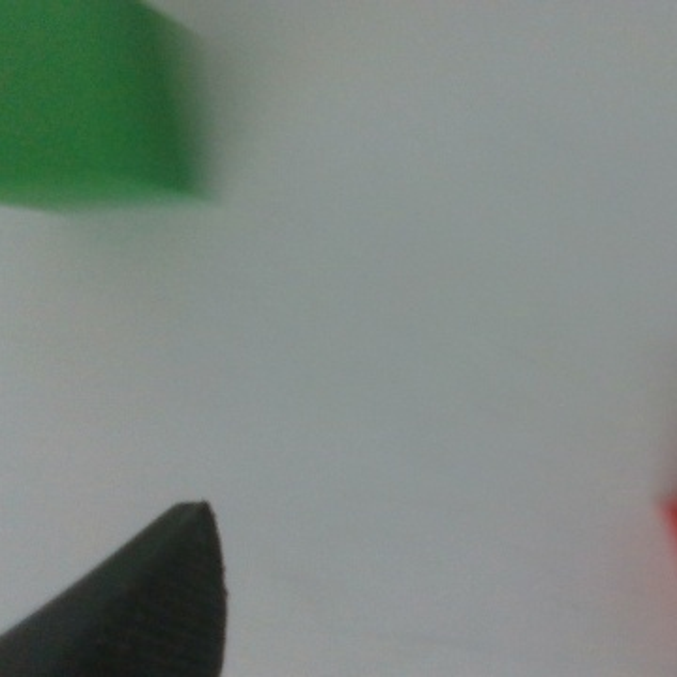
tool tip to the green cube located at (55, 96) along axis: 11 cm
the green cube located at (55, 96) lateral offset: Left: 10 cm
